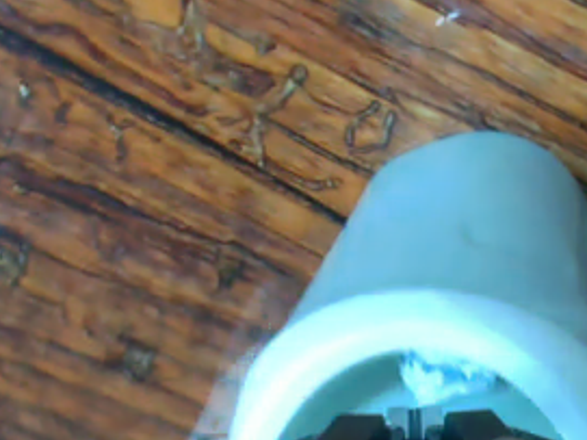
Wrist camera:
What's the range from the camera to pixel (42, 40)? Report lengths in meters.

0.415 meters

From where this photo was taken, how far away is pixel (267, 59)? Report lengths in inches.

15.5 inches

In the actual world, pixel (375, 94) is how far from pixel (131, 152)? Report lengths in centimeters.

11.3 centimeters

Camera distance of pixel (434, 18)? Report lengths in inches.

14.4 inches

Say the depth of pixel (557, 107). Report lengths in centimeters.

37.0 centimeters

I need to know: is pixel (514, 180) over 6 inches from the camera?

Yes

